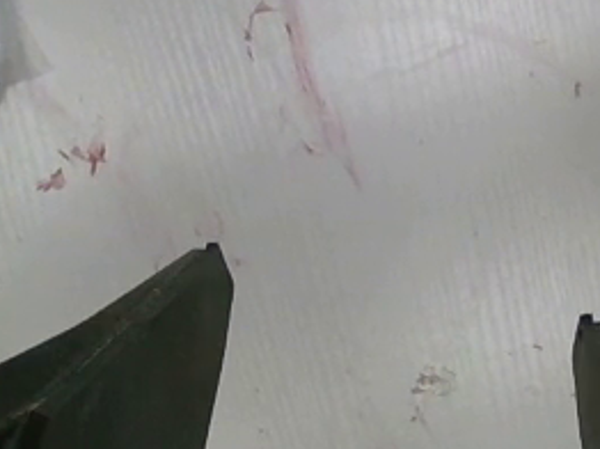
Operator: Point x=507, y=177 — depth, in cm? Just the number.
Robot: 34
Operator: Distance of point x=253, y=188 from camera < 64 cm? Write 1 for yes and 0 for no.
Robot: 1
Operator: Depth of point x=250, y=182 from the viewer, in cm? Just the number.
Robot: 32
